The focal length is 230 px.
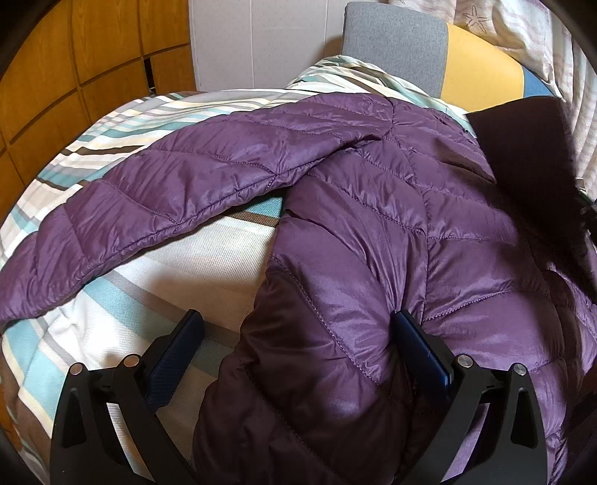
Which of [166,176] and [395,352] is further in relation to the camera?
[166,176]

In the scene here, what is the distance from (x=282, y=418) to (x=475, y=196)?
220 millimetres

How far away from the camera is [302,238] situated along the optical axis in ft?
0.38

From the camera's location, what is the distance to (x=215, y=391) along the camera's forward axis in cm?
7.7

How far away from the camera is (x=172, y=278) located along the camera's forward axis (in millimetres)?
116

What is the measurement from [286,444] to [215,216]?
5.33 inches

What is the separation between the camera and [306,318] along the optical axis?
90mm

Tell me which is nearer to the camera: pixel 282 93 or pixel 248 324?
pixel 248 324

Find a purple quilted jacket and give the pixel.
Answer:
(373, 224)

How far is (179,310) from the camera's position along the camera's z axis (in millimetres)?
106

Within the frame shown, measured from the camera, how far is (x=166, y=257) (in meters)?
0.12

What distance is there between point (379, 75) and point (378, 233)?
2.470ft

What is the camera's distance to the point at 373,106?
232 mm

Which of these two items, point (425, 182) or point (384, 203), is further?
point (425, 182)

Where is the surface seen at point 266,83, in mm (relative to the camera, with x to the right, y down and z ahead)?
(-187, -937, 1052)

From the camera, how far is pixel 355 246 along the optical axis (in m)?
0.11

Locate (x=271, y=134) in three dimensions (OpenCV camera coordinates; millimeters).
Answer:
(-22, -90, 164)

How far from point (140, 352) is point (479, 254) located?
0.20 meters
